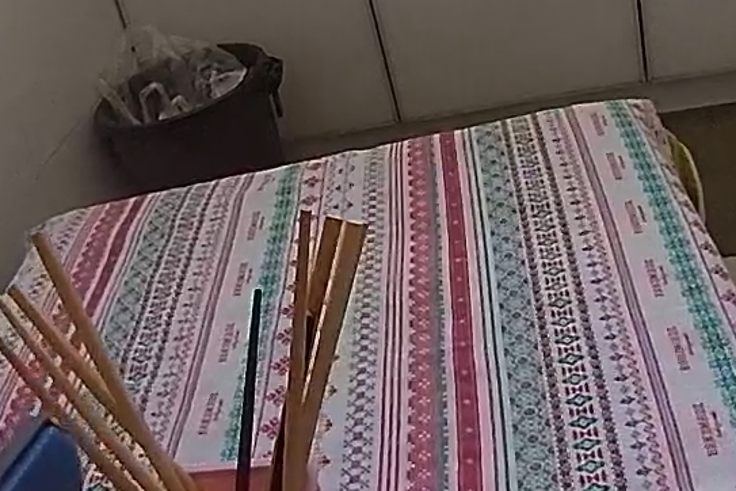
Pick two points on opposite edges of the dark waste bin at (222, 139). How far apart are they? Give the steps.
Actual span ≈ 25.7 cm
Opposite edges: (99, 137), (278, 98)
Span in the image = √((278 - 99)² + (137 - 98)²) = 183 px
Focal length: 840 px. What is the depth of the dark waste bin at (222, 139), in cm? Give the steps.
Depth = focal length × actual span / span in the image = 840 × 25.7 / 183 = 118.0 cm
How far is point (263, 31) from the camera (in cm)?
127.3
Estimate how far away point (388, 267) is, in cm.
63.8
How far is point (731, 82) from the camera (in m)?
1.29
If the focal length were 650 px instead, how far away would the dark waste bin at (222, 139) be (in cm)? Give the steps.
Depth = focal length × actual span / span in the image = 650 × 25.7 / 183 = 91.3 cm
